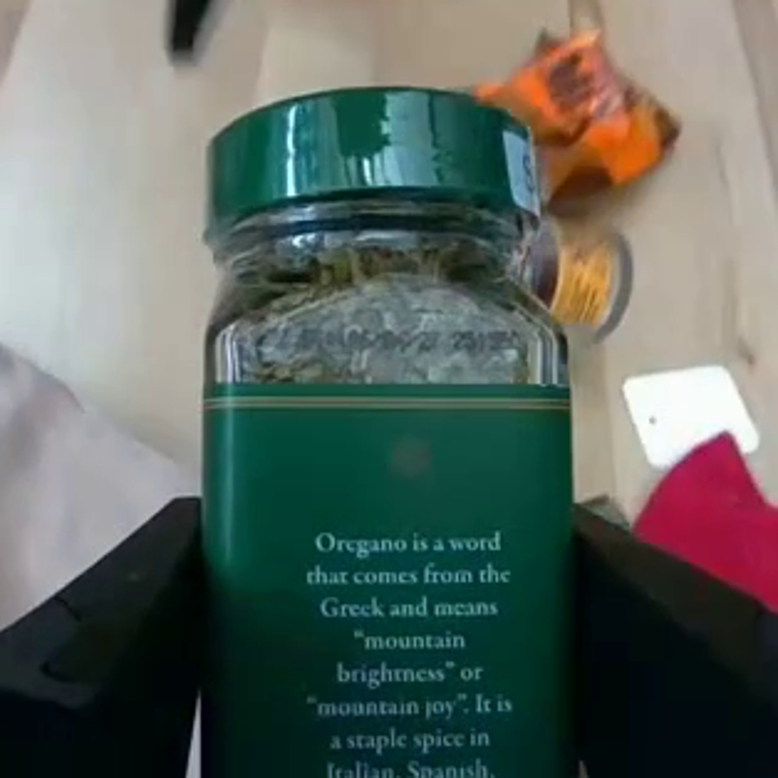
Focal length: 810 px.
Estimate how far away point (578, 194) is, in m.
0.300
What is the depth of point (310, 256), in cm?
9.3
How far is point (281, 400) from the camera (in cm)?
8.8
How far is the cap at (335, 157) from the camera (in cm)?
9.9
